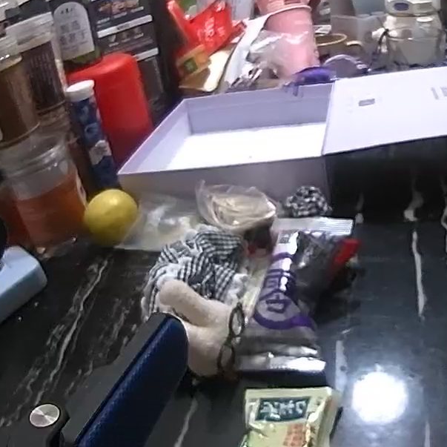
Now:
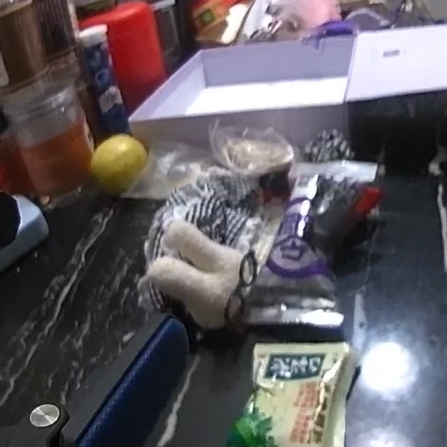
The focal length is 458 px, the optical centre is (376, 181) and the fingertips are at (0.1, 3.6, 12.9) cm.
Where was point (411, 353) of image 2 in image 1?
[390, 394]
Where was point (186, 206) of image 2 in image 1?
[177, 263]
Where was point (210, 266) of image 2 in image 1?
[202, 321]
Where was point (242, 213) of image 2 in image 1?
[229, 268]
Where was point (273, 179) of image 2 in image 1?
[257, 233]
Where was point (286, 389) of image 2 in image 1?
[276, 430]
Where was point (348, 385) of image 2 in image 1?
[331, 425]
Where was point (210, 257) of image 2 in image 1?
[201, 312]
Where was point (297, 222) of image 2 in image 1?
[280, 277]
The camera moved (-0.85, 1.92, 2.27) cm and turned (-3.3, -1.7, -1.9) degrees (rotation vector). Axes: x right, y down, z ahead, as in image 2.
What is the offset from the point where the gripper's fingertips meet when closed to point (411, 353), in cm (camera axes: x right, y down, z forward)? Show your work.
In image 1: (390, 394)
Lens distortion: too large to triangulate
Depth ~ 24.4 cm
Right of the camera ~ 2.0 cm
Down from the camera ~ 9.7 cm
Offset = (right, down, depth) - fingertips = (2.0, 9.7, 24.4) - (0.1, 3.6, 12.9) = (1.9, 6.1, 11.5) cm
Between the fingers? no
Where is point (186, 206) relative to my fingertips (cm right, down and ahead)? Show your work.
In image 1: (177, 263)
Lens distortion: too large to triangulate
Depth ~ 26.5 cm
Right of the camera ~ -11.7 cm
Down from the camera ~ 1.5 cm
Offset = (right, down, depth) - fingertips = (-11.7, 1.5, 26.5) - (0.1, 3.6, 12.9) = (-11.8, -2.1, 13.6) cm
Between the fingers? no
